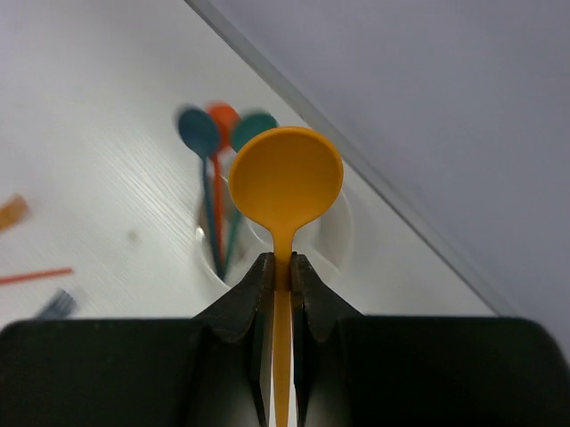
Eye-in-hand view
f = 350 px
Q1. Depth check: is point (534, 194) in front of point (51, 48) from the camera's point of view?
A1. Yes.

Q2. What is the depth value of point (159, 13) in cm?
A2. 46.5

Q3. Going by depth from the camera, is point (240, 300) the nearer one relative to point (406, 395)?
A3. No.

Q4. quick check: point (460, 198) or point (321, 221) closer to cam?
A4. point (321, 221)

